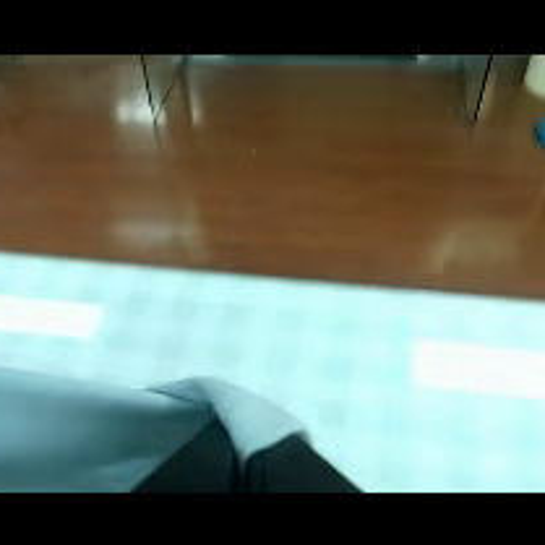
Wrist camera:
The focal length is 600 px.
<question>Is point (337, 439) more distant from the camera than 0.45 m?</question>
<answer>Yes</answer>
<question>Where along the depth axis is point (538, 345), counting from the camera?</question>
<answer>0.804 m</answer>
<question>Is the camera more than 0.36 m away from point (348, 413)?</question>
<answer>Yes</answer>
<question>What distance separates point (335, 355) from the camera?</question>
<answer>0.803 m</answer>
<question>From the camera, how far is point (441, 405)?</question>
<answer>0.748 m</answer>
